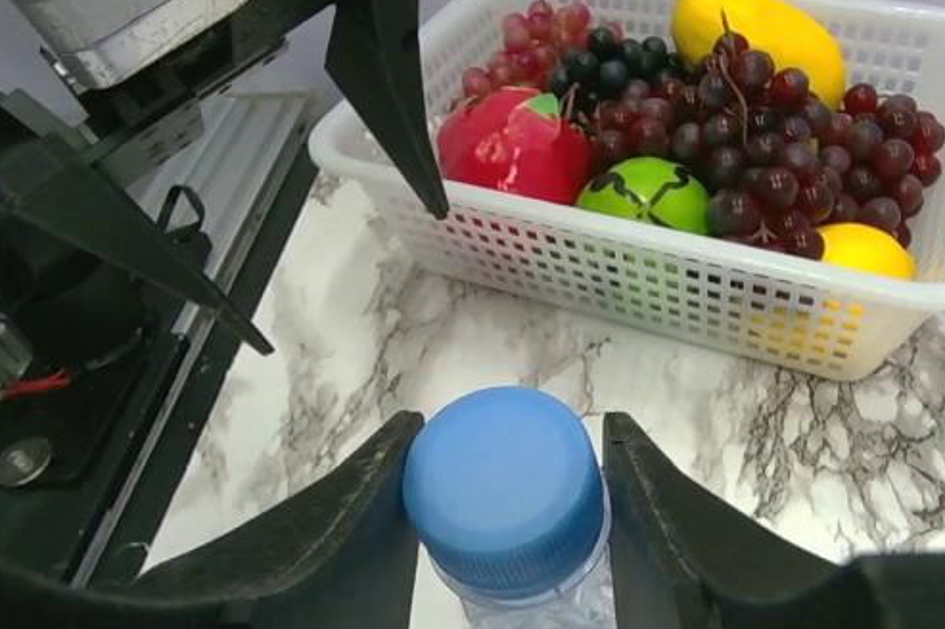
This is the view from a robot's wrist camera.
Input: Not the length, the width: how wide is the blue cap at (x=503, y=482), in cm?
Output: 3.0 cm wide.
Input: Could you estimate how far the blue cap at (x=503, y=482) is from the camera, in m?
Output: It's roughly 0.118 m from the lens.
